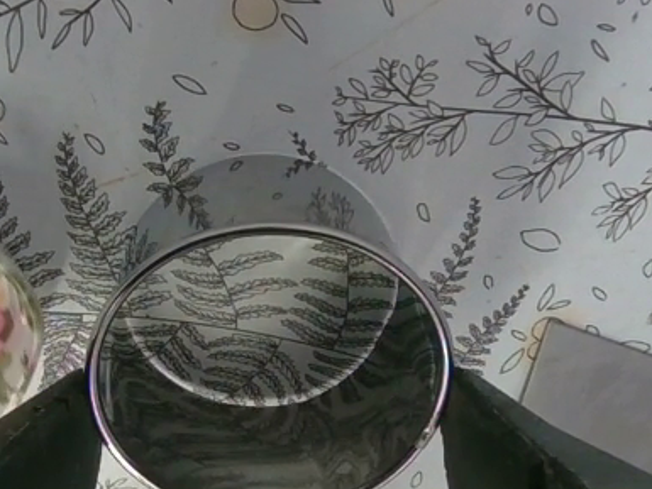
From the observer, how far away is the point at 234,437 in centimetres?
16.1

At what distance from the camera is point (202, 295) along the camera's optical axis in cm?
16.3

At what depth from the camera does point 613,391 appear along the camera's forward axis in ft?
0.654

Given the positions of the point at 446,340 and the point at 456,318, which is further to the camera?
the point at 456,318

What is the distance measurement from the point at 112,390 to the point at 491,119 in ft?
0.313

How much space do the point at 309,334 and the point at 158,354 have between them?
3.5 centimetres

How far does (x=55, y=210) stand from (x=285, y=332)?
58 millimetres

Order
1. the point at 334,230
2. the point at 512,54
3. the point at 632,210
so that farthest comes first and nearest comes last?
1. the point at 632,210
2. the point at 512,54
3. the point at 334,230

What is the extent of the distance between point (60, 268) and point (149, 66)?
4.9cm

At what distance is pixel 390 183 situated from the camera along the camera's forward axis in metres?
0.161

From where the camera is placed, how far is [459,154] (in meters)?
0.160

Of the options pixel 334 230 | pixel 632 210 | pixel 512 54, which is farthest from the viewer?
pixel 632 210

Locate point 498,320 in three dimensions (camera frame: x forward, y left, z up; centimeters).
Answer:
(18.2, -4.2, -1.9)

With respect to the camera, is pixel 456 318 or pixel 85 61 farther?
pixel 456 318

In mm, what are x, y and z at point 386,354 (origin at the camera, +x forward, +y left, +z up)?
(159, -13, -24)

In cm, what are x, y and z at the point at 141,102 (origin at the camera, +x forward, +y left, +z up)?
(14.4, 3.7, 2.8)

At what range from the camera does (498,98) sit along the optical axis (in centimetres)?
15.5

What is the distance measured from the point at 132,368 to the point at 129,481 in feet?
0.182

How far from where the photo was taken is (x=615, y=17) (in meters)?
0.151

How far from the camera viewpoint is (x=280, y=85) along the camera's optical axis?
0.147m

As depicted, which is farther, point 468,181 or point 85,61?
point 468,181

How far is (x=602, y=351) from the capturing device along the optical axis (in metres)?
0.192
